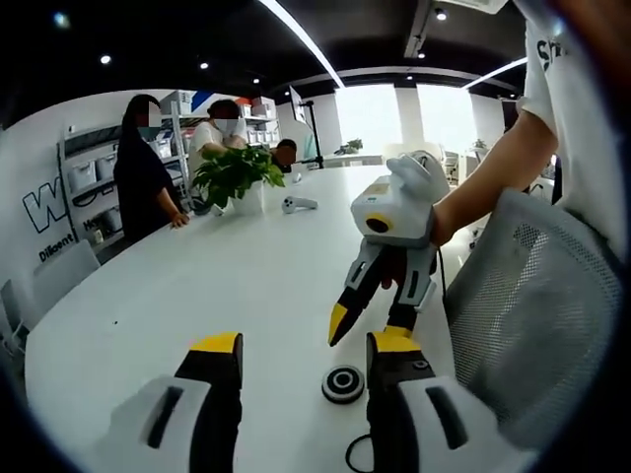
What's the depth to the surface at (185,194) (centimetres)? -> 232.3
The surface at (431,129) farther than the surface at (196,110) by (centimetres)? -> 148.6
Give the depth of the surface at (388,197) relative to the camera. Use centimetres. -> 18.3
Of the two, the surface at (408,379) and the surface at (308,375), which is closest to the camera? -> surface at (408,379)
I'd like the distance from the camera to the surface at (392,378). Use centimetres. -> 6.2
